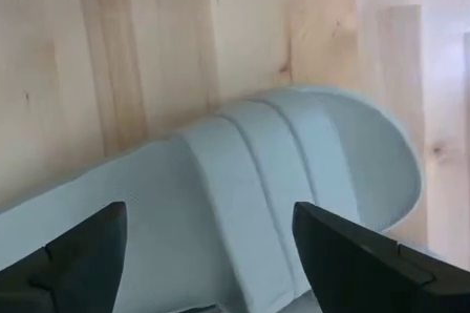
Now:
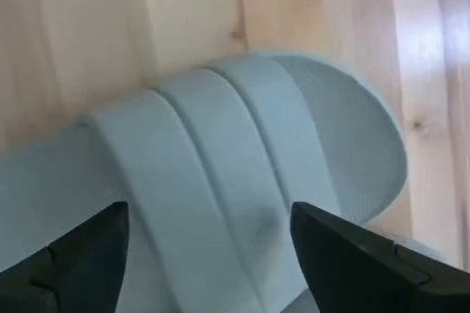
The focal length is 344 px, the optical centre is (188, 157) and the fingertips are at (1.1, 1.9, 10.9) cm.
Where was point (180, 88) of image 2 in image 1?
[243, 117]
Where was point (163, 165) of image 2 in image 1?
[230, 174]
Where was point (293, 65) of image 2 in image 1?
[327, 100]
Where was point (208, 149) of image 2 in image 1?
[261, 164]
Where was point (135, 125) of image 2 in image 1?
[212, 143]
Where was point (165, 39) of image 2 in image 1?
[227, 73]
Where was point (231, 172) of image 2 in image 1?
[278, 186]
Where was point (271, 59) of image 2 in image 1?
[309, 94]
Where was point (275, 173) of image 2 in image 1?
[311, 189]
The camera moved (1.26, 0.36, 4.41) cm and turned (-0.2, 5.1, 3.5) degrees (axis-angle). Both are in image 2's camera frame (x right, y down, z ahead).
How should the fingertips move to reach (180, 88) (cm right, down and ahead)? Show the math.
In image 1: (243, 117)
Lens distortion: small
Corrected for the turn = (243, 117) rotated by (0.2, -5.1, -3.5) degrees = (209, 114)
Disparity in x = 209 - 180 = 29 px
Pixels from centre = 209 - 188 = 21 px
Depth = (focal length * move right - pixels from centre * move ahead) / disparity = (344 * 1.26 - 21 * 4.41) / 29 = (433.44 - 92.61) / 29 = 340.83 / 29 = 11.8 cm
Right of the camera = (x - centre x) * depth / focal length = (180 - 188) * 11.8 / 344 = -0.3 cm
Down from the camera = (y - centre y) * depth / focal length = (88 - 157) * 11.8 / 344 = -2.4 cm
Offset = (right, down, depth) - fingertips = (-0.3, -2.4, 11.8) - (1.1, 1.9, 10.9) = (-1.4, -4.3, 0.9) cm
Between the fingers? no
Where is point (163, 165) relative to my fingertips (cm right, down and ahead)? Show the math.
In image 1: (230, 174)
Lens distortion: small
Corrected for the turn = (230, 174) rotated by (0.2, -5.1, -3.5) degrees = (200, 171)
Disparity in x = 200 - 163 = 37 px
Pixels from centre = 200 - 188 = 12 px
Depth = (focal length * move right - pixels from centre * move ahead) / disparity = (344 * 1.26 - 12 * 4.41) / 37 = (433.44 - 52.92) / 37 = 380.52 / 37 = 10.3 cm
Right of the camera = (x - centre x) * depth / focal length = (163 - 188) * 10.3 / 344 = -0.7 cm
Down from the camera = (y - centre y) * depth / focal length = (165 - 157) * 10.3 / 344 = 0.2 cm
Offset = (right, down, depth) - fingertips = (-0.7, 0.2, 10.3) - (1.1, 1.9, 10.9) = (-1.8, -1.7, -0.6) cm
Between the fingers? maybe
